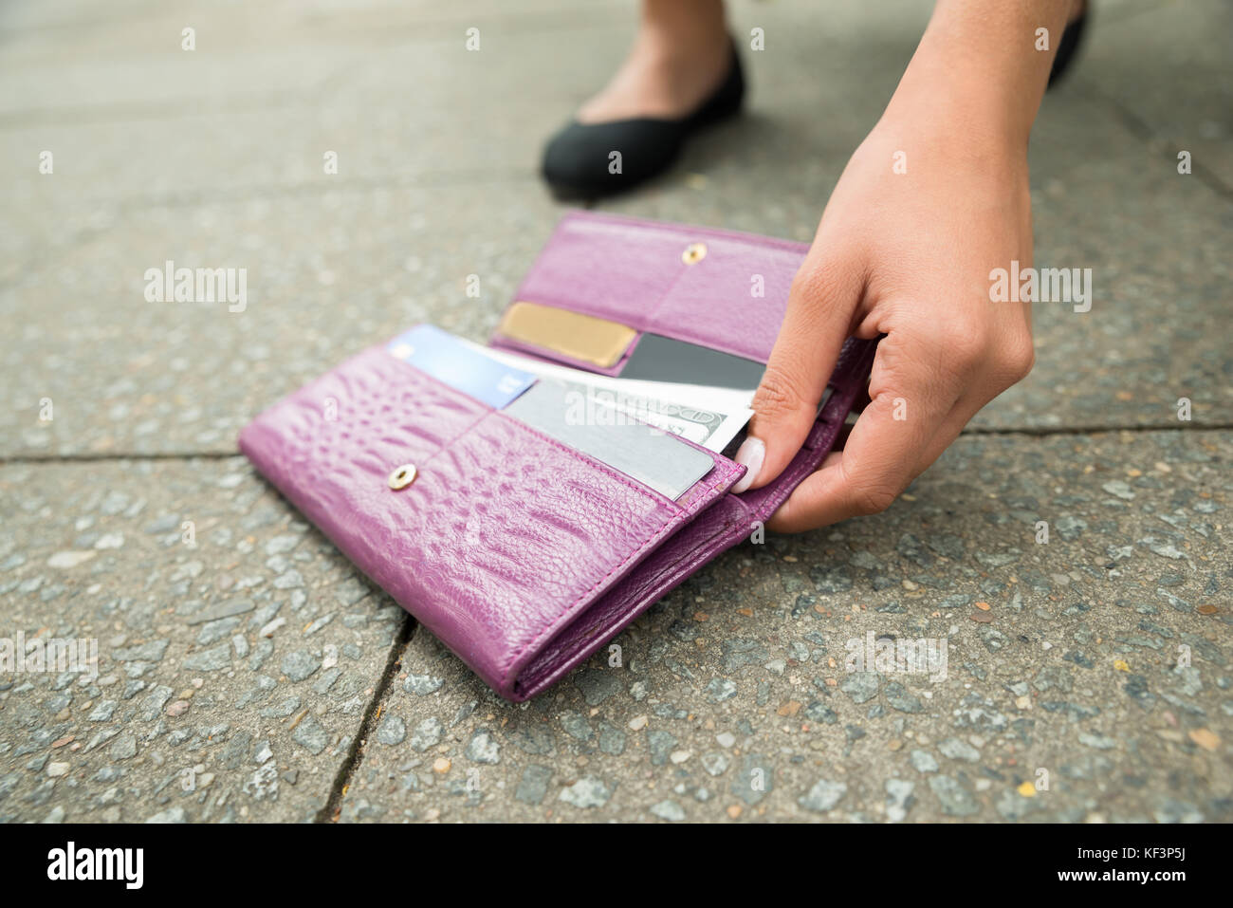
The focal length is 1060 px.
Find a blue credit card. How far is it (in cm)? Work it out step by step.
Location: (460, 365)
Endpoints: (395, 337), (522, 391)
Apparent size = √((522 − 395)² + (391 − 337)²) = 138 px
True size ≈ 6.7 cm
Depth = focal length × true size ÷ apparent size = 1060 × 6.7 ÷ 138 = 51.5 cm
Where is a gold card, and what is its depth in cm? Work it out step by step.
Location: (567, 332)
Endpoints: (502, 319), (628, 347)
Apparent size = √((628 − 502)² + (347 − 319)²) = 129 px
True size ≈ 6.6 cm
Depth = focal length × true size ÷ apparent size = 1060 × 6.6 ÷ 129 = 54.2 cm
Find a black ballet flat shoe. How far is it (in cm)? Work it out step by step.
Location: (630, 146)
Endpoints: (546, 180), (744, 94)
Apparent size = √((744 − 546)² + (180 − 94)²) = 216 px
True size ≈ 16.3 cm
Depth = focal length × true size ÷ apparent size = 1060 × 16.3 ÷ 216 = 80.0 cm
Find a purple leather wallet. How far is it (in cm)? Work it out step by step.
Location: (521, 489)
Endpoints: (358, 563), (861, 341)
Apparent size = √((861 − 358)² + (563 − 341)²) = 550 px
True size ≈ 23.7 cm
Depth = focal length × true size ÷ apparent size = 1060 × 23.7 ÷ 550 = 45.7 cm
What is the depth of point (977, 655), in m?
0.421
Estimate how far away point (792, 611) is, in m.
0.449
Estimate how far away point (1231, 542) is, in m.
0.452
